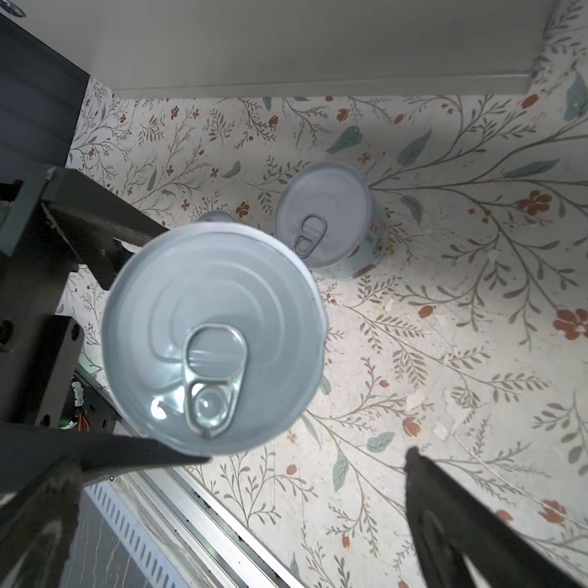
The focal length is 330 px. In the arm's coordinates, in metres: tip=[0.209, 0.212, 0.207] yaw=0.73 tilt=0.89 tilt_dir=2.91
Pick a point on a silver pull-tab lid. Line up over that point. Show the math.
Silver pull-tab lid: at (211, 393)
Spot straight below the gripper: (390, 405)
Gap right in the picture ≈ -0.008 m
Gap up in the picture ≈ 0.021 m
Picture right, in the arm's axes = (cos(yaw), sin(yaw)) = (cos(0.73), sin(0.73)) = (0.745, 0.667)
Picture up, in the arm's axes = (-sin(yaw), cos(yaw)) = (-0.667, 0.745)
Move = gap right × picture right + gap up × picture up = -0.008 × (0.745, 0.667) + 0.021 × (-0.667, 0.745) = (-0.020, 0.010) m
Goal = tip + move = (0.209, 0.212) + (-0.020, 0.010) = (0.189, 0.222) m
Distance to move = √((-0.020)² + 0.010²) = 0.022 m
Lined up already (within 0.02 m)? 0.022 ≥ 0.02, so no
